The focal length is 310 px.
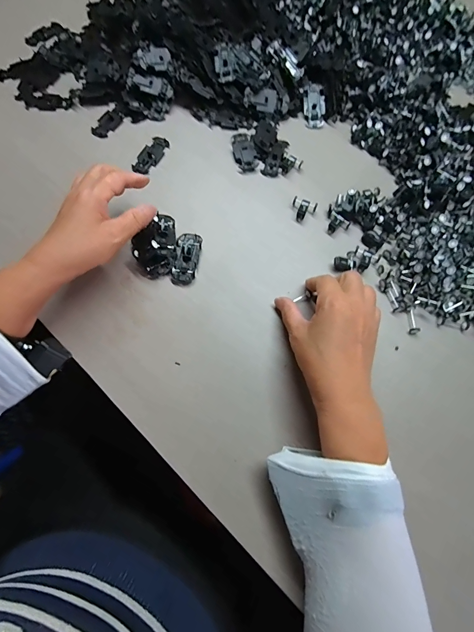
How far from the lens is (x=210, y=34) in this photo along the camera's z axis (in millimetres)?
457

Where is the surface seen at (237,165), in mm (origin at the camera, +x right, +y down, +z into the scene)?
(1, -207, 428)

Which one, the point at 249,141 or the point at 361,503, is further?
the point at 249,141

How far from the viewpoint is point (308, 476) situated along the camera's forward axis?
0.247 meters

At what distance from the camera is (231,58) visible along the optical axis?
1.468ft

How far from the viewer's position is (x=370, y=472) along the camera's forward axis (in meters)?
0.231

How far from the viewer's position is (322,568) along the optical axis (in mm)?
229

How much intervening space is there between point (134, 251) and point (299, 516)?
307mm

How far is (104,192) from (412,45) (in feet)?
1.829

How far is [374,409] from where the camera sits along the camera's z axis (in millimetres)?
259

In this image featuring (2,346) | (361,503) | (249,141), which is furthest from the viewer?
(249,141)

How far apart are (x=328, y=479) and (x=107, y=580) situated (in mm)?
240

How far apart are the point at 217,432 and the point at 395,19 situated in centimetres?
69.6

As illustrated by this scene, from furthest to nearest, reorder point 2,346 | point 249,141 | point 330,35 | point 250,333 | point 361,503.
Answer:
1. point 330,35
2. point 249,141
3. point 250,333
4. point 2,346
5. point 361,503

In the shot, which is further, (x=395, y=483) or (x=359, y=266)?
(x=359, y=266)

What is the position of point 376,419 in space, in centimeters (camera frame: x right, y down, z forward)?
(11.4, 8.5, 25.6)

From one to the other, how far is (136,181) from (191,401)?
0.249 metres

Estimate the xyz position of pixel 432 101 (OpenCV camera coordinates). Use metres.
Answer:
(0.282, -0.309, 0.448)

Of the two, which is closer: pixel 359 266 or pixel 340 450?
pixel 340 450

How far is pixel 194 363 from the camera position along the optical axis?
13.50 inches

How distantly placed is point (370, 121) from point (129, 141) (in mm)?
337

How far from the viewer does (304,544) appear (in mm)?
244

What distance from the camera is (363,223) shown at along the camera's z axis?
15.68 inches
